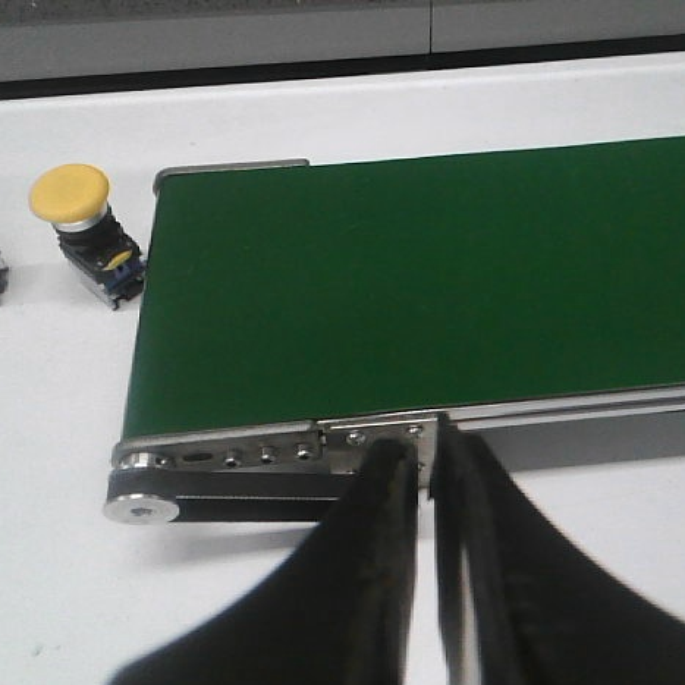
Question: Before I do anything, I need to know how wide the yellow button near (72, 191) is.
Answer: About 0.037 m.

Question: At what distance from the camera does the yellow button near (72, 191) appear?
Answer: About 0.359 m.

